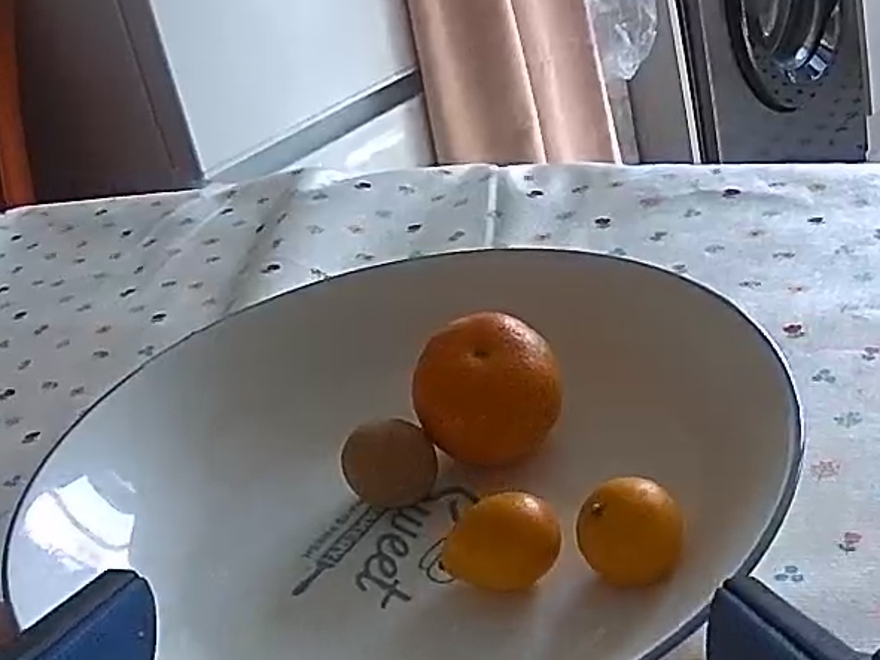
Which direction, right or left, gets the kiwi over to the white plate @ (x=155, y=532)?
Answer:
Left.
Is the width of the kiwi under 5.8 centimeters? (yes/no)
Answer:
Yes.
